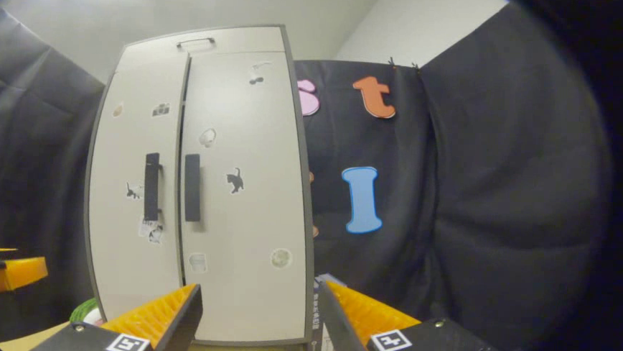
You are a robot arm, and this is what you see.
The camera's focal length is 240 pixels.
[INFO] depth excess of point 308,88 over point 148,56: 0.606m
[INFO] point 161,272 camera distance: 0.351m
[INFO] point 250,338 vs point 404,250 nearer camera: point 250,338
[INFO] point 316,189 z-depth: 0.973m
[INFO] viewer distance to point 110,242: 0.329m
